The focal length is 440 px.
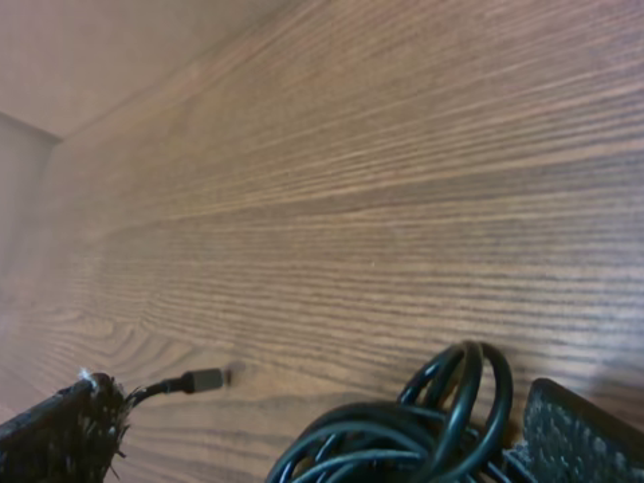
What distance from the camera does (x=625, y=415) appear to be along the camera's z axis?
12.3cm

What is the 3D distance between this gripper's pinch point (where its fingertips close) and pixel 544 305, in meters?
0.091

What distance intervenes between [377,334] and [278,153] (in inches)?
5.68

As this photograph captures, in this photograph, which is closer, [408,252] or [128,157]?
[408,252]

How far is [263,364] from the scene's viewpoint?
230 millimetres

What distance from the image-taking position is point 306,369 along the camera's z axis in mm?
210

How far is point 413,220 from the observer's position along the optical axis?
0.634 feet

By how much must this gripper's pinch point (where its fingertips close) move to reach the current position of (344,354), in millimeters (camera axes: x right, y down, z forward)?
(9, 17, 102)

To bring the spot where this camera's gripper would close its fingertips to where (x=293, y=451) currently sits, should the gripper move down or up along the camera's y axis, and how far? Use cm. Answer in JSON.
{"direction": "down", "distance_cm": 4.7}

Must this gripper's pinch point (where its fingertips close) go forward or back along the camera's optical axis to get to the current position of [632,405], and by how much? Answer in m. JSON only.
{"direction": "forward", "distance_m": 0.027}

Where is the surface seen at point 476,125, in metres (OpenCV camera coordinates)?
(0.067, -0.050, 0.186)

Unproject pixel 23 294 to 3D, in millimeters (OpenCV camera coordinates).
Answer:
(-404, 72, 590)

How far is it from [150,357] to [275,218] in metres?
0.144

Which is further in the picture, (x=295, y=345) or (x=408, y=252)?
(x=295, y=345)

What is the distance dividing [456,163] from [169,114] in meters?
0.333

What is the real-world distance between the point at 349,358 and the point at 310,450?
0.138 feet

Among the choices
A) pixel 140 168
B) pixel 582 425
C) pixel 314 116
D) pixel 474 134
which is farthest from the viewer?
pixel 140 168

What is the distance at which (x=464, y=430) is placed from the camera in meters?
0.130

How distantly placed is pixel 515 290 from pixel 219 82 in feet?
1.021

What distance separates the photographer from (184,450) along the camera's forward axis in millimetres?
254

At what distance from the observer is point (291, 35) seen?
31.5 cm

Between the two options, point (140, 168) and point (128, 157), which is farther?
point (128, 157)

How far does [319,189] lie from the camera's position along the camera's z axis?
9.55 inches

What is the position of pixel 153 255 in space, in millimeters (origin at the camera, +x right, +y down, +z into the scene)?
(-138, 12, 358)

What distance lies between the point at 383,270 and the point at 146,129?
364 mm

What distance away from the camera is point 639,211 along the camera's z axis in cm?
13.5

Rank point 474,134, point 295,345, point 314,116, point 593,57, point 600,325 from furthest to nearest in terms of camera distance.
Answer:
point 314,116 → point 295,345 → point 474,134 → point 593,57 → point 600,325
